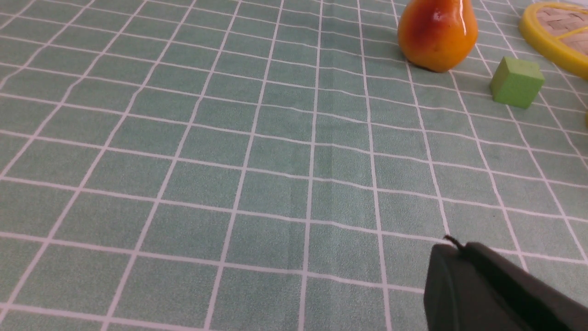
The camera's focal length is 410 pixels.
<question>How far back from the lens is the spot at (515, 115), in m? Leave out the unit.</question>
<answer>0.407</answer>
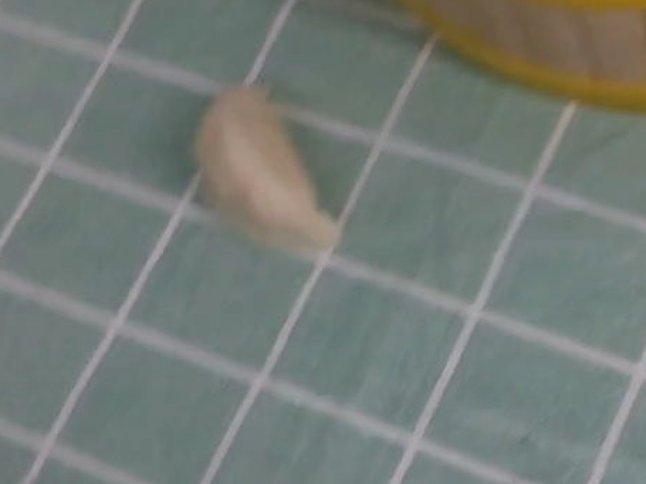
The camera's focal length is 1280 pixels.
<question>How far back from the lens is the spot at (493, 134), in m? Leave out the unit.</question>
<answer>0.362</answer>
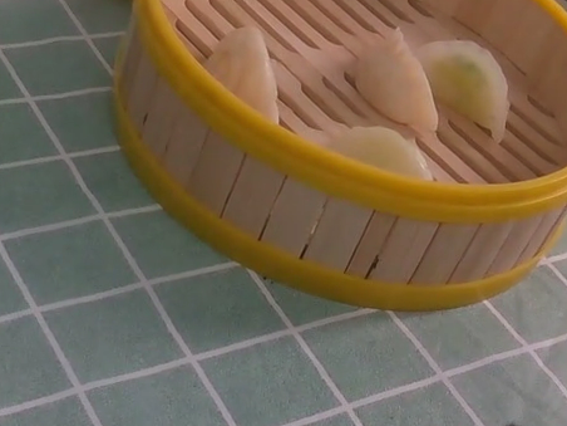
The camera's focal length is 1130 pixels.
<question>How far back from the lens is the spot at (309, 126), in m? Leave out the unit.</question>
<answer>0.520</answer>
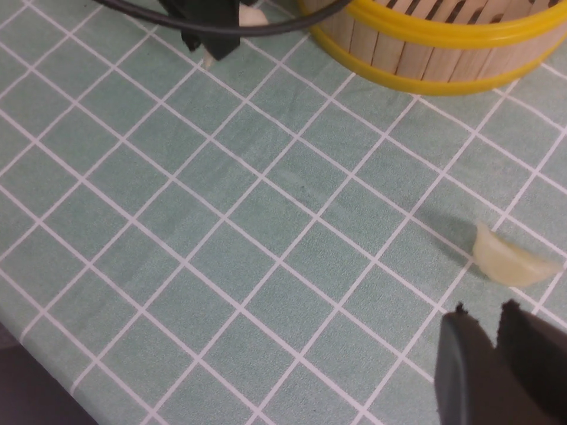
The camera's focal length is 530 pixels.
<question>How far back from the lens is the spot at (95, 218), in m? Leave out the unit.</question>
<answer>0.361</answer>
